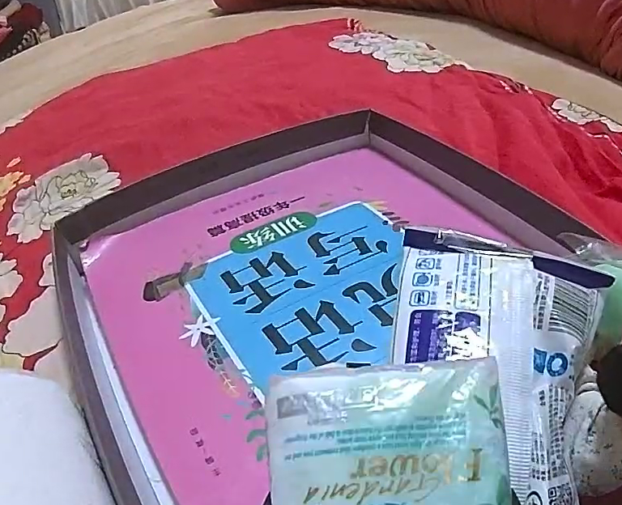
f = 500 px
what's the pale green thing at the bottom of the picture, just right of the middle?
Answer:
it's a plastic-wrapped pack labelled gardenia flower, which looks like a pack of tissues.
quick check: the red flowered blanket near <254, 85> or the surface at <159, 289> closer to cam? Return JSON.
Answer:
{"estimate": "surface at <159, 289>"}
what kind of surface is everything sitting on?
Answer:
a bed with floral bedding
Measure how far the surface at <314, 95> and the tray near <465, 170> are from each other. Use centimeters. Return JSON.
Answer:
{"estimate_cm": 24}
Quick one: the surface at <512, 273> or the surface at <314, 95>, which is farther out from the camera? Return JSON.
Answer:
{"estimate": "surface at <314, 95>"}
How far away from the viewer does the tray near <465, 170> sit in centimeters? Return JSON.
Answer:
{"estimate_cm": 28}
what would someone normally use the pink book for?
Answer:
it's normally used for reading and for practising language skills.
